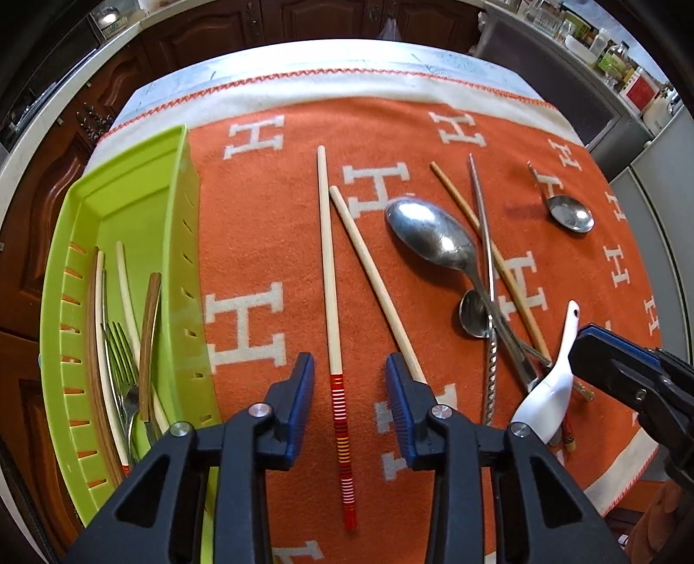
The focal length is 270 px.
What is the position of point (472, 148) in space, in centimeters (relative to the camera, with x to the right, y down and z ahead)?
(11.0, -12.6, 18.7)

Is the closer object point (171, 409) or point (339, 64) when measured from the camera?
point (171, 409)

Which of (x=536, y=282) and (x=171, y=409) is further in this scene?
(x=536, y=282)

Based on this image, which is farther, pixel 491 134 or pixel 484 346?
pixel 491 134

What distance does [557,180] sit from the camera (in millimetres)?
188

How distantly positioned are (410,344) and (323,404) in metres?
0.056

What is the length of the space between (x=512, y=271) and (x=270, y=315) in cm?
15.7

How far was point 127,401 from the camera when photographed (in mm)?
111

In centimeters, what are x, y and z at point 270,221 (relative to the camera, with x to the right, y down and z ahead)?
(-4.6, -4.5, 15.5)

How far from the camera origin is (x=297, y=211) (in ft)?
0.516

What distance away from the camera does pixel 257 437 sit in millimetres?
71

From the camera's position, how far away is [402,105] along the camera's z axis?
0.196 metres

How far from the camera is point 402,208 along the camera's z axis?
0.501ft

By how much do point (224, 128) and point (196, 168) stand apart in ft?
0.159

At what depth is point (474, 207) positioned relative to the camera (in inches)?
6.60

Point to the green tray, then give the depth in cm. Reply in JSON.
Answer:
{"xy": [130, 208], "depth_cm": 15.2}

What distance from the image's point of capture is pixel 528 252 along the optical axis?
16.1 centimetres

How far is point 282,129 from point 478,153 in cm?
16.5

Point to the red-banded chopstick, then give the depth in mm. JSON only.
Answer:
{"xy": [332, 282], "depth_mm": 144}
